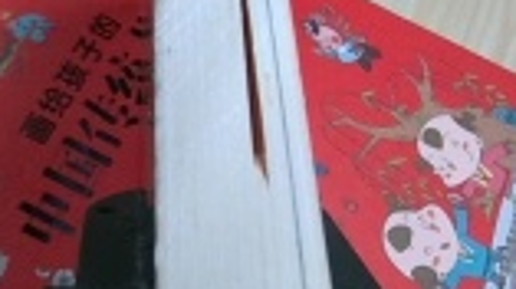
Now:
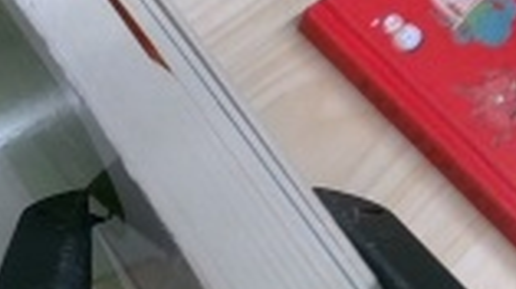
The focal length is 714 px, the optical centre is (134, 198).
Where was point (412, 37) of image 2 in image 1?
out of view
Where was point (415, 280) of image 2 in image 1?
on the gripper
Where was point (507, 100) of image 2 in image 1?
out of view
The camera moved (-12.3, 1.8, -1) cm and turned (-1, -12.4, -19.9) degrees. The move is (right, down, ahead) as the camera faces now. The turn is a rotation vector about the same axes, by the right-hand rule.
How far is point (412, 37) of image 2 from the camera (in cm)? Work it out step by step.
Same point in image 1: out of view, so can't triangulate
Depth by eye ~ 22.7 cm
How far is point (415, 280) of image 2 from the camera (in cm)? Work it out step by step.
Same point in image 1: it moves with the camera, so can't triangulate
Depth by eye ~ 7.6 cm
